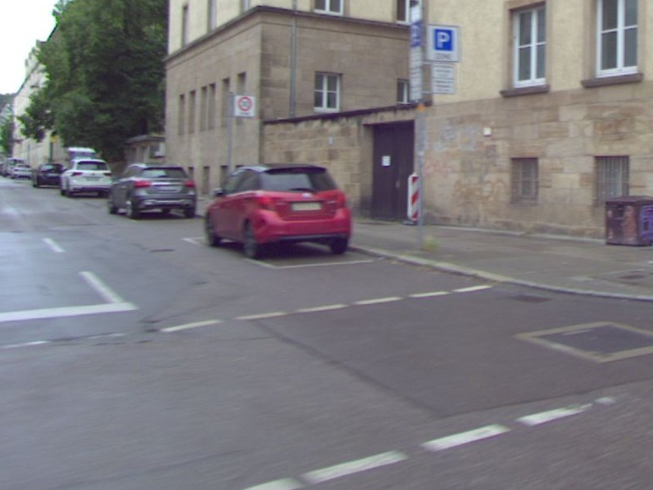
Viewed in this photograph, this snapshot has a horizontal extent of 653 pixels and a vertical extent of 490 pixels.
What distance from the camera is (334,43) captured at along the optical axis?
29.2 metres

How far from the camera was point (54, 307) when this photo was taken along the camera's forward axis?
9178 mm

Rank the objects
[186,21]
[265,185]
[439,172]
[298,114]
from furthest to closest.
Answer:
[186,21] → [298,114] → [439,172] → [265,185]

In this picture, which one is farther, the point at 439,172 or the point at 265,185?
the point at 439,172

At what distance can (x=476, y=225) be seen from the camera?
18459 millimetres

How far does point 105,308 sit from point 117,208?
56.8 ft

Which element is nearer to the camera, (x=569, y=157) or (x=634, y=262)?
(x=634, y=262)

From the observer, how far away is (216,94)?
33.4 m

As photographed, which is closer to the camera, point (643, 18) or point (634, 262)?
point (634, 262)

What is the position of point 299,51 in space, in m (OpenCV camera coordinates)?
(-0.95, -6.54, 28.76)

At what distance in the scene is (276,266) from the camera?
1206 centimetres

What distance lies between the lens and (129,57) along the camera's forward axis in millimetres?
50415

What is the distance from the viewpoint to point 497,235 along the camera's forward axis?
1537 centimetres

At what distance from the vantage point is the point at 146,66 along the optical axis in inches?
1981

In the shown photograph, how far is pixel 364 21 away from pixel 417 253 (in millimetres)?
18769

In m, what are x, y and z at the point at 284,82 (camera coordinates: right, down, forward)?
(-1.46, -5.44, 28.64)

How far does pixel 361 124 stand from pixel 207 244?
27.6 feet

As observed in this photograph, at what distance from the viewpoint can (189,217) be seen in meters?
23.0

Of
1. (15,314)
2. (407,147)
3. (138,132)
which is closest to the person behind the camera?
(15,314)

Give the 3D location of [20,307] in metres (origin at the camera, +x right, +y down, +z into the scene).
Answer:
(-3.18, 0.60, 9.29)

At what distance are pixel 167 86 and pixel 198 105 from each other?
6230 millimetres

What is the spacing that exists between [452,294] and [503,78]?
9.45m

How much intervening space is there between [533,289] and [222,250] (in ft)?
21.5
